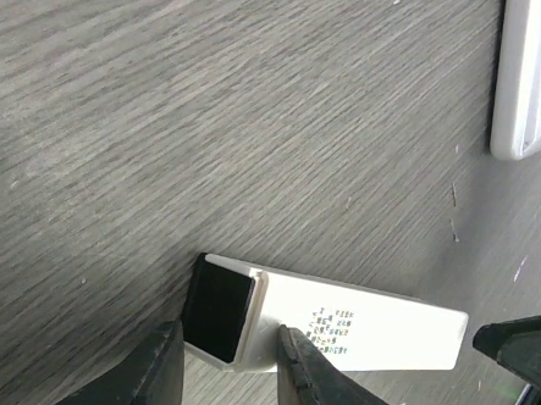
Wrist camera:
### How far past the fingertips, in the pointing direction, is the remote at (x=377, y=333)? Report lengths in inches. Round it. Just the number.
1

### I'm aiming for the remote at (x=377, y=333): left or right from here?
right

